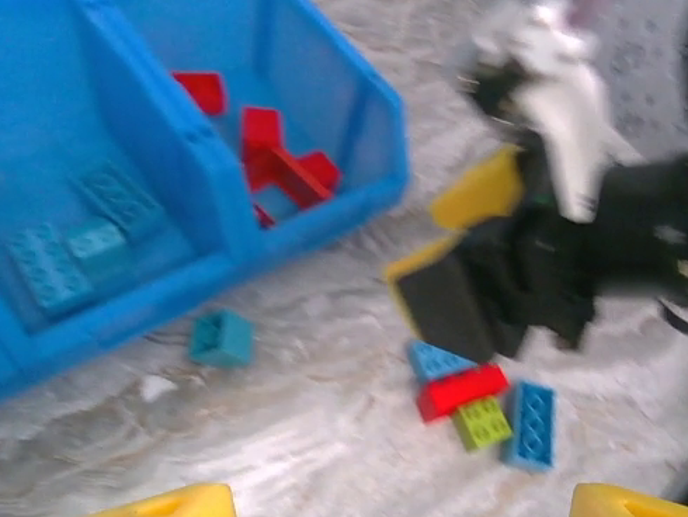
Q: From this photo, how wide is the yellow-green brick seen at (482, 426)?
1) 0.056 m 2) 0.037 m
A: 2)
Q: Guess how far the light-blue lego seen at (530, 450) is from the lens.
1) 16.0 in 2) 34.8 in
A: 1)
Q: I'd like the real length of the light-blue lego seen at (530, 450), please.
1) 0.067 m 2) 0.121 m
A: 1)
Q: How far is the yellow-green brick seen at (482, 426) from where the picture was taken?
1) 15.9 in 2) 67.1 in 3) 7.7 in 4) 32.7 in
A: 1)
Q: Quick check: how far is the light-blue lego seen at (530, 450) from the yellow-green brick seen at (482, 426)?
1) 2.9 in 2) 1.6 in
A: 2)
